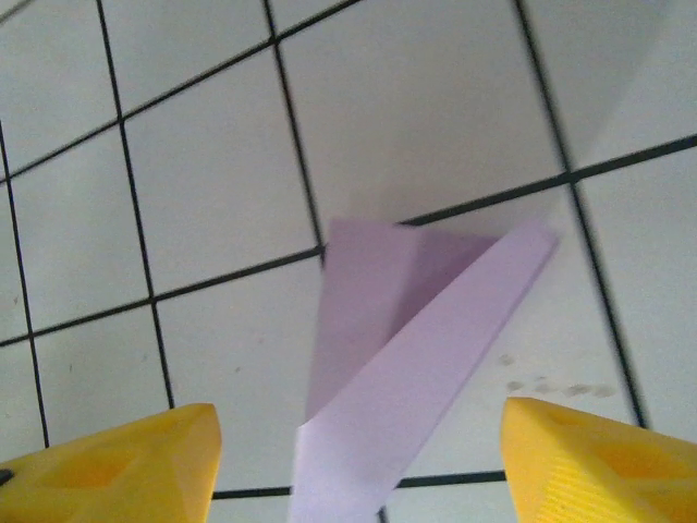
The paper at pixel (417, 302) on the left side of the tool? no
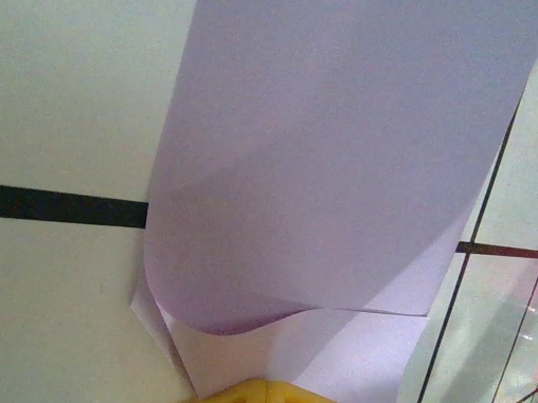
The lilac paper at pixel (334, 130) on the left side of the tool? no
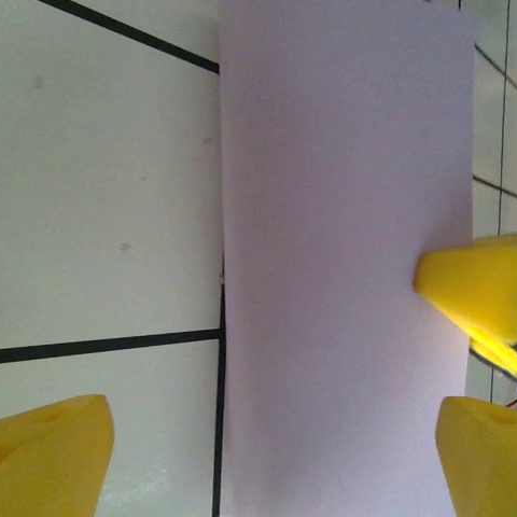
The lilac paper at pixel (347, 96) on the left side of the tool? no
